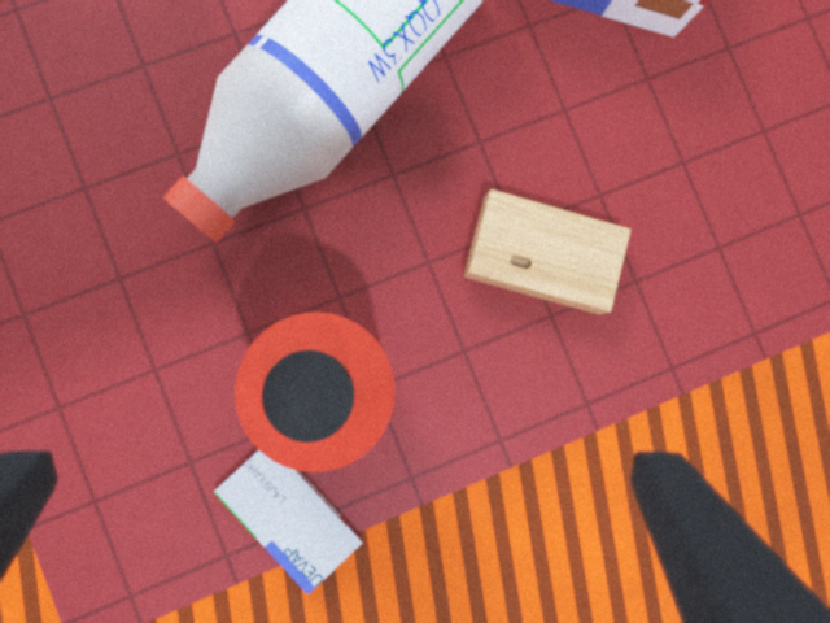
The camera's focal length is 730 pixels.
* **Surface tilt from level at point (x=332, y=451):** 55 deg
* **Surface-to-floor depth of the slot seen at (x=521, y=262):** 0.2 in
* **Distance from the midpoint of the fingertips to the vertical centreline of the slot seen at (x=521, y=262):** 4.0 in
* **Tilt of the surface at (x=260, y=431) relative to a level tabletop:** 55 deg
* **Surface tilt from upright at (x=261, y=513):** 90 deg
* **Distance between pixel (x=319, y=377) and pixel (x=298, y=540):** 5.5 in
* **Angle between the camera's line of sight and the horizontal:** 84 deg
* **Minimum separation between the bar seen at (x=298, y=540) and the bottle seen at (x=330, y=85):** 3.8 in
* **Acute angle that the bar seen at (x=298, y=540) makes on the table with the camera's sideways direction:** 47 deg
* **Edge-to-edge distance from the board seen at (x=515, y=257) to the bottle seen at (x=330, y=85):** 2.4 in
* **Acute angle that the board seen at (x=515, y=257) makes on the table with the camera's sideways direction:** 15 deg
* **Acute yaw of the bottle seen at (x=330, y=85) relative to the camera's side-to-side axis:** 50 deg
